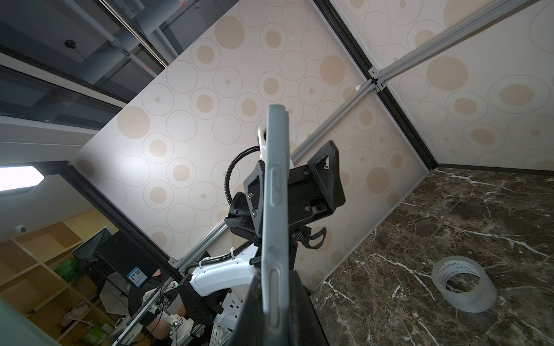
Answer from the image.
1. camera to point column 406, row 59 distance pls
approximately 0.591 m
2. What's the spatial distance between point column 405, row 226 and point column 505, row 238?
approximately 0.241 m
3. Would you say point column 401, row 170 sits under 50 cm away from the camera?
no
